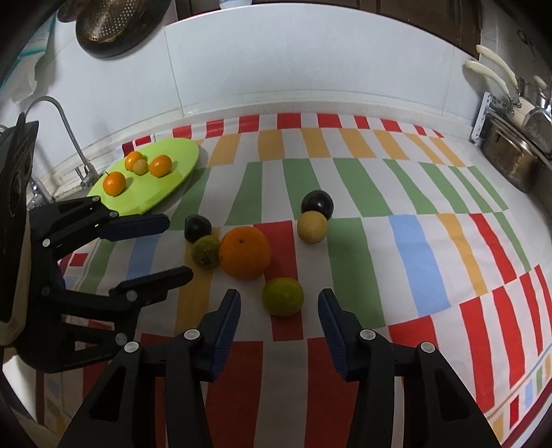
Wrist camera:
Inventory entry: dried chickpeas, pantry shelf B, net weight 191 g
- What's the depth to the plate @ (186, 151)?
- Approximately 287 mm
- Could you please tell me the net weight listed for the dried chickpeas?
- 191 g
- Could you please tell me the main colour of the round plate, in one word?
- Green
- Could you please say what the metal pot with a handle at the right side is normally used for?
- Cooking food
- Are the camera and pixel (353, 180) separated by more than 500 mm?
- No
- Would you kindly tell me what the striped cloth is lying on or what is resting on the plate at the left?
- Small orange fruits are on the plate
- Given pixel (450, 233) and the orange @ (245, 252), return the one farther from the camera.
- Pixel (450, 233)
